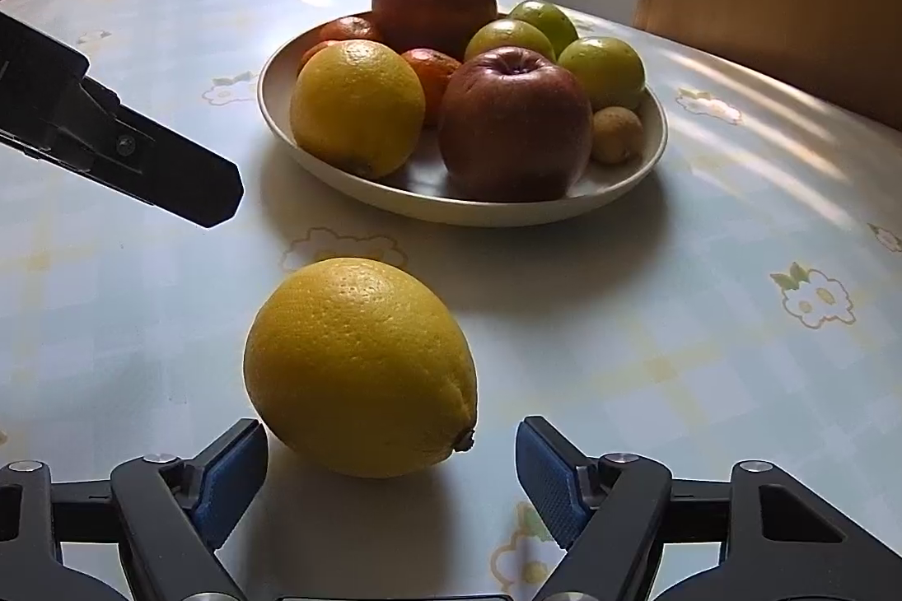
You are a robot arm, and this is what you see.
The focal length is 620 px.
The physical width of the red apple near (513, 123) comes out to 6.0 centimetres.
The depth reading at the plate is 21.9 centimetres.
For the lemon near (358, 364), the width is 5.0 centimetres.
